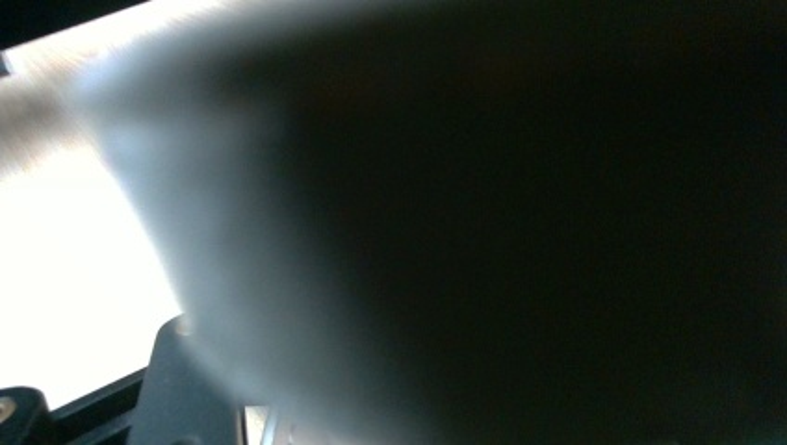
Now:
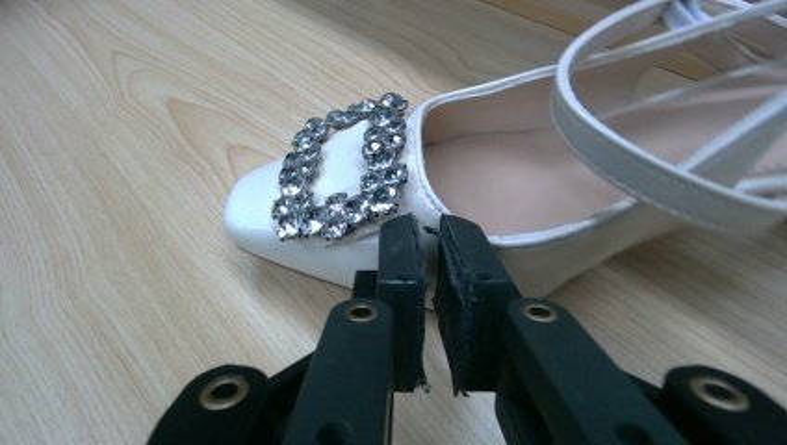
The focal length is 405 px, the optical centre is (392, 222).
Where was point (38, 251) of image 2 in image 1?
out of view
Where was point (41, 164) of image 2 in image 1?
out of view
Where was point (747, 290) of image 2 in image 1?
out of view
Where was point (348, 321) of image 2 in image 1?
on the gripper
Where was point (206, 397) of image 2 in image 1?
on the gripper
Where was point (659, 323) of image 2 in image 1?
out of view
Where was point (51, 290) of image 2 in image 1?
out of view
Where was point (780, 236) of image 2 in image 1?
out of view
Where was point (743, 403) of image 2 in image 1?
on the gripper
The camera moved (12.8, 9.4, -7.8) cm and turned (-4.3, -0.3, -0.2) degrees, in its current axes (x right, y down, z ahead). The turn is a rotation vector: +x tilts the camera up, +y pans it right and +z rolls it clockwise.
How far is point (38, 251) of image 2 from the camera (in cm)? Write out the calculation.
In image 1: out of view, so can't triangulate
Estimated depth: about 15.8 cm
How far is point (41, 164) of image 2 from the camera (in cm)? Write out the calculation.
In image 1: out of view, so can't triangulate
Estimated depth: about 18.7 cm
